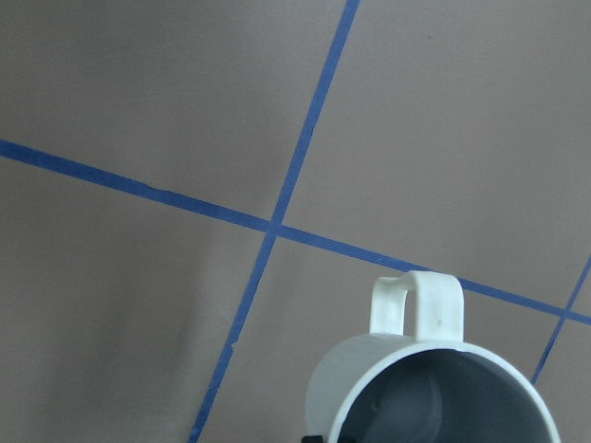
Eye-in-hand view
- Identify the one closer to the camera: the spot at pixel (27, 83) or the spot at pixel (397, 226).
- the spot at pixel (27, 83)
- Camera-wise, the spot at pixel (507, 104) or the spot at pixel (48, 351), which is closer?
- the spot at pixel (48, 351)
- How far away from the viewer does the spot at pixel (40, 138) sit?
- 273 millimetres
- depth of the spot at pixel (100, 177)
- 292 millimetres
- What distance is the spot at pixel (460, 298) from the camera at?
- 172 millimetres
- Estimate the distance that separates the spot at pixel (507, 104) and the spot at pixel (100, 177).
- 351 millimetres
